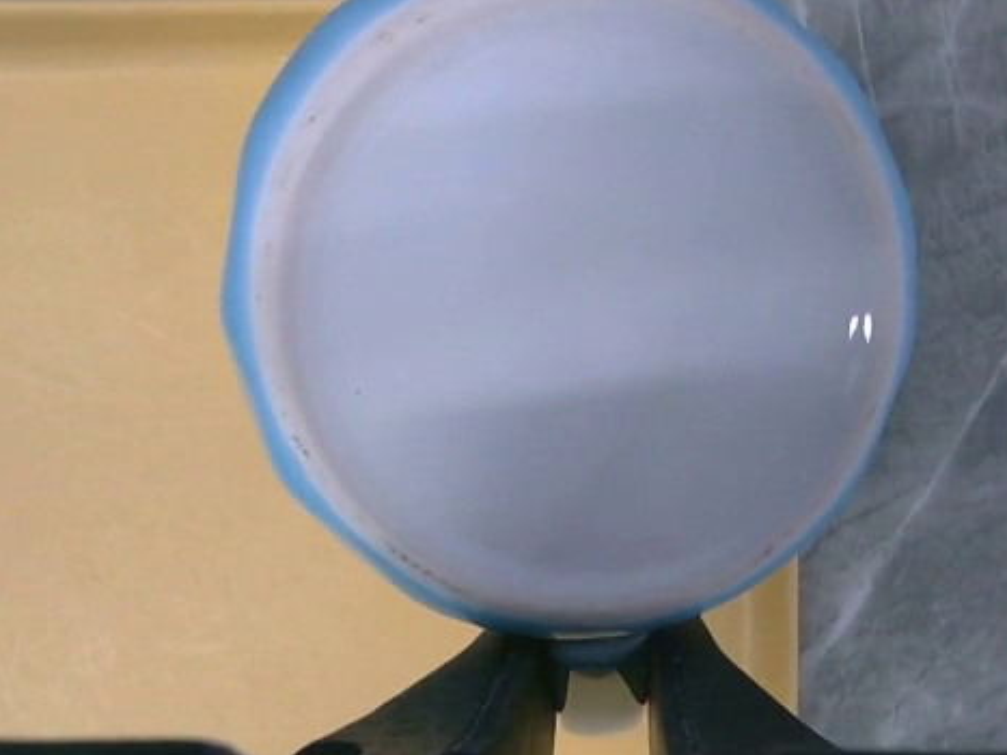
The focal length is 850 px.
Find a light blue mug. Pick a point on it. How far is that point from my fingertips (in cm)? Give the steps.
Where the fingertips would meet: pixel (602, 599), depth ≈ 14.9 cm
Light blue mug: pixel (574, 305), depth ≈ 9.3 cm
Ahead = object depth - fingertip depth = 9.3 - 14.9 = -5.6 cm
Right of the fingertips ≈ -0.1 cm
Down from the fingertips ≈ -3.9 cm
Distance = √(ahead² + right² + down²) = √((-5.6)² + (-0.1)² + (-3.9)²) = 6.8 cm
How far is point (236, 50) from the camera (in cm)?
15.4
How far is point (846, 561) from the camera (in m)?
0.209
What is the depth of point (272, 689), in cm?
19.0
